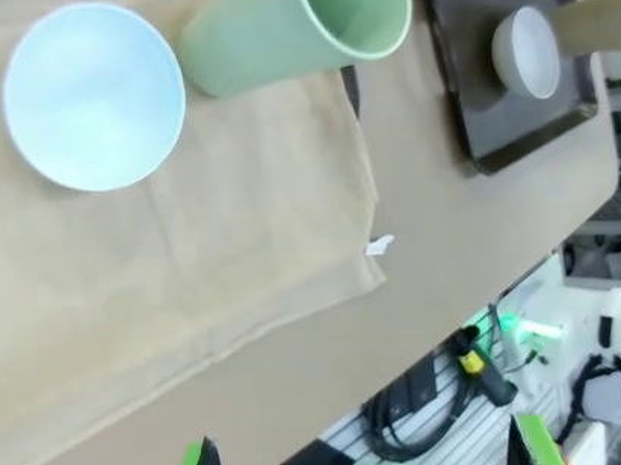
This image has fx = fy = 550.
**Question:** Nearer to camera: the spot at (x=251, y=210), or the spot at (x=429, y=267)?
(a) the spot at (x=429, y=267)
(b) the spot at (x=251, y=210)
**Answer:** (b)

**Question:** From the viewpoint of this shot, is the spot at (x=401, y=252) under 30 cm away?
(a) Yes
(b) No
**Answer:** (b)

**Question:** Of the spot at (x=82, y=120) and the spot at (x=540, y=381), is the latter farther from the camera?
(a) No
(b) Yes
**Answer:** (b)

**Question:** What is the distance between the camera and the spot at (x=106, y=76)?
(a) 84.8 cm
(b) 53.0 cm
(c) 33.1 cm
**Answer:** (c)

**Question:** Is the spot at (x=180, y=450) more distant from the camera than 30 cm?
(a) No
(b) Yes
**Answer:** (b)

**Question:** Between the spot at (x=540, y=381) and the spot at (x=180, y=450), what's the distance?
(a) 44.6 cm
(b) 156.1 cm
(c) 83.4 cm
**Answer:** (c)

